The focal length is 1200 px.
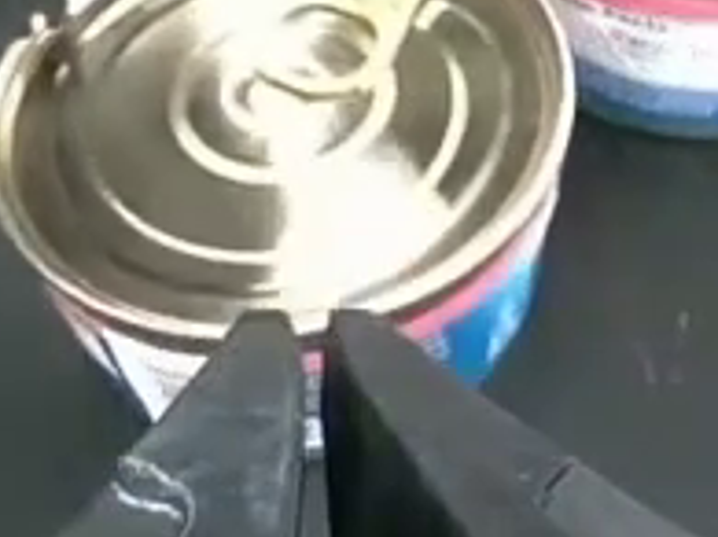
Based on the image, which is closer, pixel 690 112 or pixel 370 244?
pixel 370 244

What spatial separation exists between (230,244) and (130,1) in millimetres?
51

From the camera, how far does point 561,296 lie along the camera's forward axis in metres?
0.199

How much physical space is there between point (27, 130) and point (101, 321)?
0.117 feet

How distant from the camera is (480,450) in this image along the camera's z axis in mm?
79

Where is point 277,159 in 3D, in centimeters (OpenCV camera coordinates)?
(-1.2, -1.6, 17.0)

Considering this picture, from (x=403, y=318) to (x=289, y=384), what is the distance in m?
0.067

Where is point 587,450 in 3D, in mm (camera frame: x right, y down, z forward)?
(33, 26, 184)

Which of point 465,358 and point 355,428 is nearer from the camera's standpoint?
point 355,428

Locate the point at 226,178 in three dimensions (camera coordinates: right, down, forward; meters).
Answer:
(-0.019, -0.013, 0.169)

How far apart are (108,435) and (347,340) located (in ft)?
0.332

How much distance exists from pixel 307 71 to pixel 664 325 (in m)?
0.069

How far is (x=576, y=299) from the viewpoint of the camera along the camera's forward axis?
7.82 inches

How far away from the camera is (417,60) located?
177 millimetres

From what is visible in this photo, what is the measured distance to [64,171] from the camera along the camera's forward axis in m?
0.172

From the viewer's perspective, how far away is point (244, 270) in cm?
15.9

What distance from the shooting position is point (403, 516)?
0.078m

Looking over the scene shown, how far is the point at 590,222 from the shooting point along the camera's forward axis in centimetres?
20.7

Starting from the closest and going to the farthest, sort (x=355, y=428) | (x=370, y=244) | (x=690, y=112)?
(x=355, y=428)
(x=370, y=244)
(x=690, y=112)

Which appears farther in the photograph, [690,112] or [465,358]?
[690,112]

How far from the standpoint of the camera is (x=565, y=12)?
20.1 centimetres

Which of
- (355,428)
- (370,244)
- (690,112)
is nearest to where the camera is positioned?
(355,428)

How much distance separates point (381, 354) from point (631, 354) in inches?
4.14
